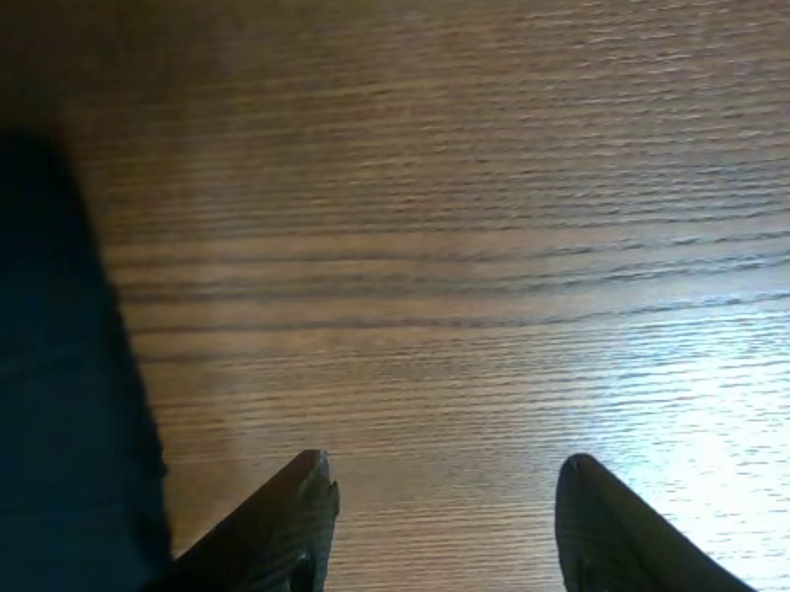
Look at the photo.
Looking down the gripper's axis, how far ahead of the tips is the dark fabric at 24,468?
67 mm from the fingertips.
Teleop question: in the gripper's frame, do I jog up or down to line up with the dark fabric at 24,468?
Move the gripper down.
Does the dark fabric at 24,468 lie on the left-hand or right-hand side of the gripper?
The dark fabric at 24,468? left.
